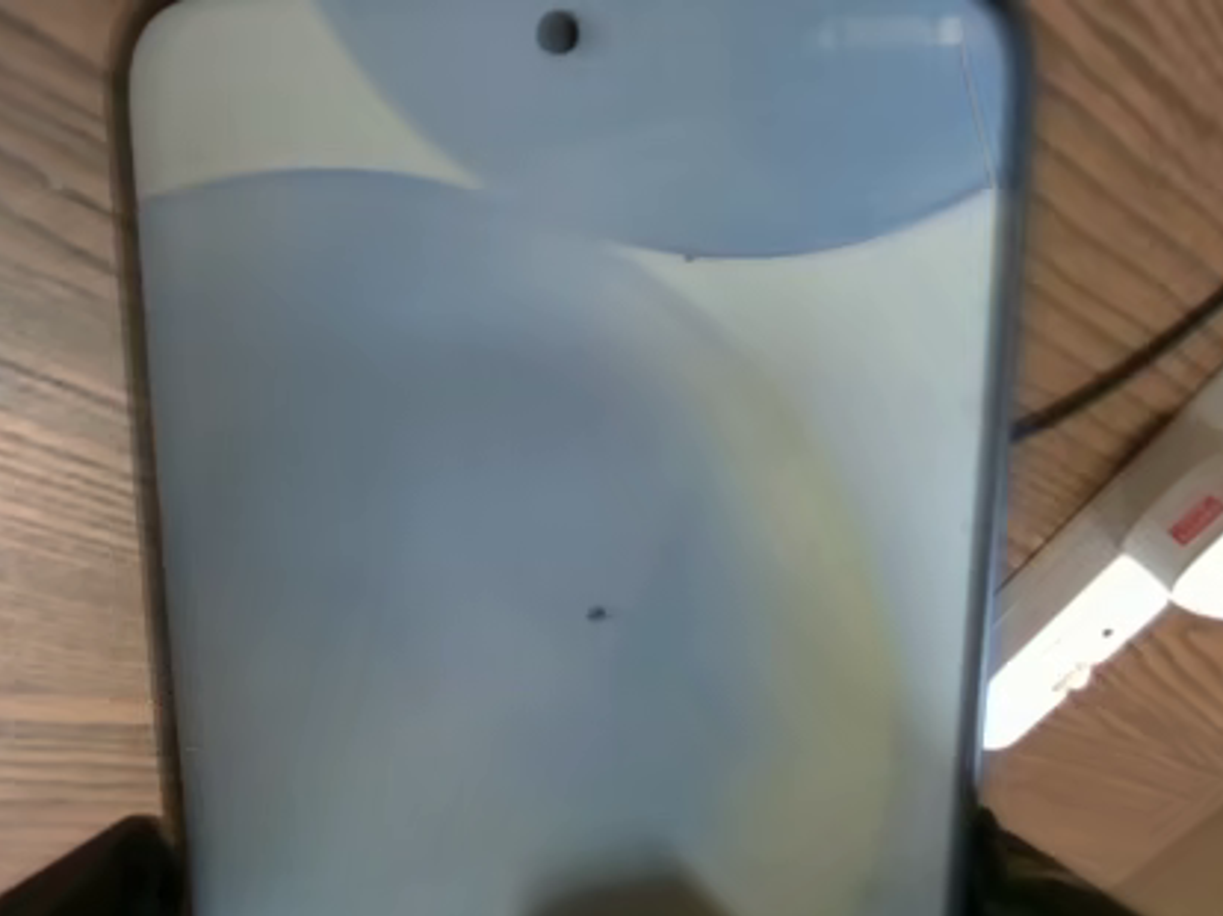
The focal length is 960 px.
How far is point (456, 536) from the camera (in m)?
0.081
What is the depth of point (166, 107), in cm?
7.2
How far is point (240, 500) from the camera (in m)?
0.080
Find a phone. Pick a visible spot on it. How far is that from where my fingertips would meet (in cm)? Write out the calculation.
Where the fingertips would meet: at (575, 873), depth ≈ 9.5 cm
Phone: at (586, 264), depth ≈ 7.6 cm
Ahead = object depth - fingertip depth = 7.6 - 9.5 = -1.9 cm
Right of the fingertips ≈ 0.1 cm
Down from the fingertips ≈ -5.5 cm
Straight-line distance = √(ahead² + right² + down²) = √((-1.9)² + 0.1² + (-5.5)²) = 5.8 cm
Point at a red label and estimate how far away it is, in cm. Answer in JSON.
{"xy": [1209, 506], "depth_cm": 30.7}
